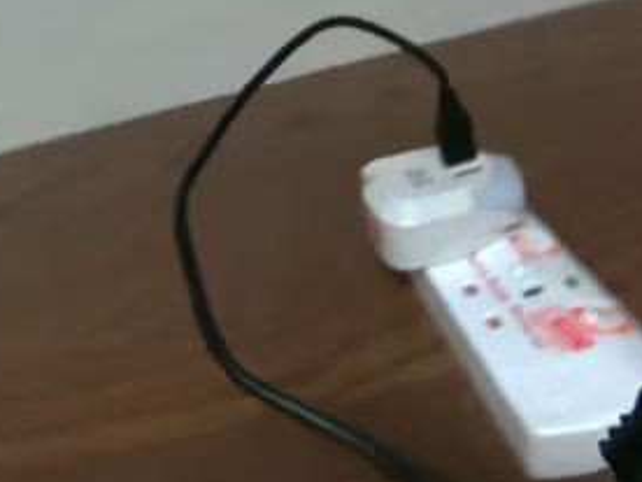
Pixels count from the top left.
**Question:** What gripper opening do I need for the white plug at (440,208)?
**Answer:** 7.0 centimetres

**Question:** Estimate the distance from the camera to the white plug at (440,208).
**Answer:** 33.2 centimetres

